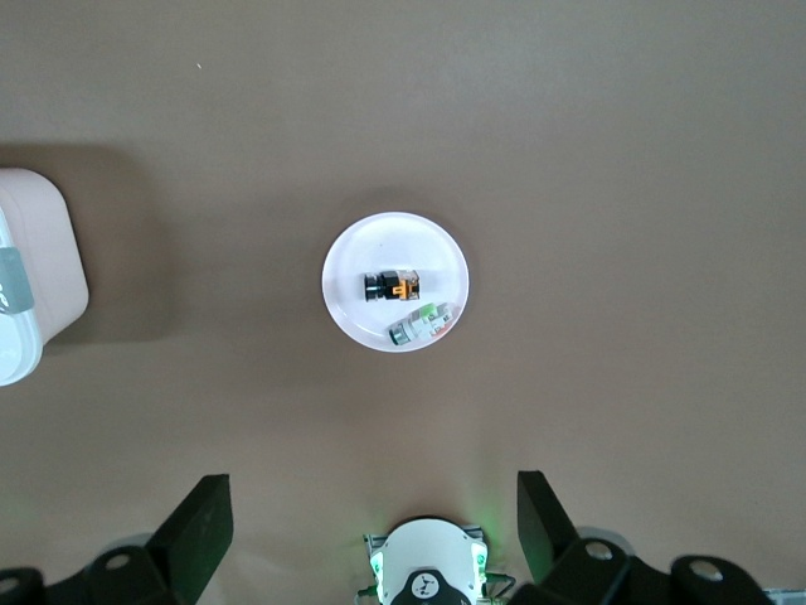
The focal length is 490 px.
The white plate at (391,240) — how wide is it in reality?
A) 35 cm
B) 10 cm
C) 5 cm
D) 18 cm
D
